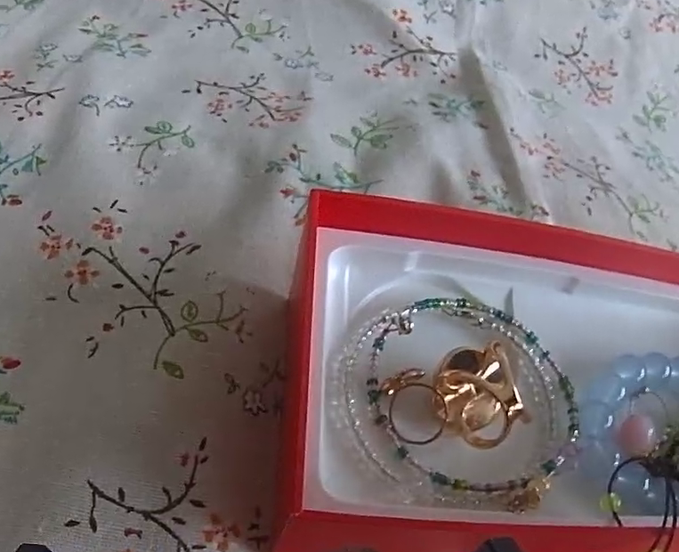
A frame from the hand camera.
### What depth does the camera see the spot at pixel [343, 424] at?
0.164 metres

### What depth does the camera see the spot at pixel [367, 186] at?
0.259 metres

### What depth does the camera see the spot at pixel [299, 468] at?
0.136 metres

